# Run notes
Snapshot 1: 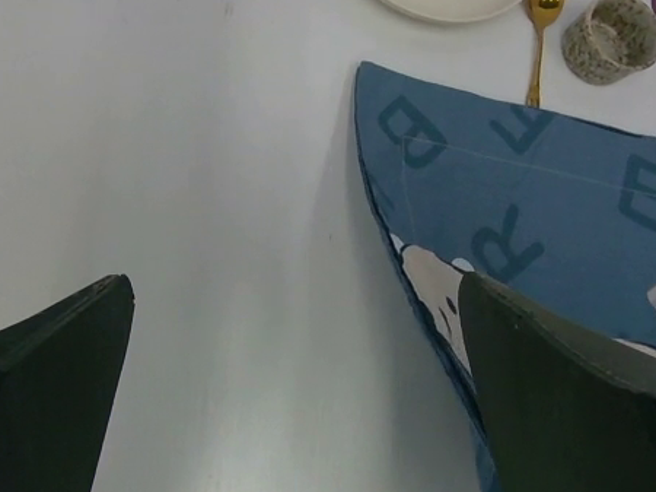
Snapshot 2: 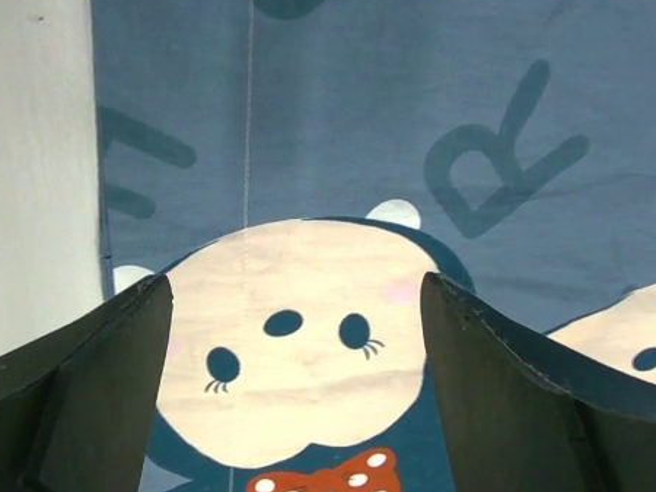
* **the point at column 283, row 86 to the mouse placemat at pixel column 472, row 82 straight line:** 6.5 centimetres
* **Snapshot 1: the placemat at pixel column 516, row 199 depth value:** 46.9 centimetres
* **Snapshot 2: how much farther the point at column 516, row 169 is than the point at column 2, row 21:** 6.0 centimetres
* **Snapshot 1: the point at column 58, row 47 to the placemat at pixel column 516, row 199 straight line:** 37.4 centimetres
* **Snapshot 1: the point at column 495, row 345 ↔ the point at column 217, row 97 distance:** 34.7 centimetres
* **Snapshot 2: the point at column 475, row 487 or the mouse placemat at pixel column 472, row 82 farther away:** the mouse placemat at pixel column 472, row 82
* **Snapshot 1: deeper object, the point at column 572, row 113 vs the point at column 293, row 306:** the point at column 572, row 113
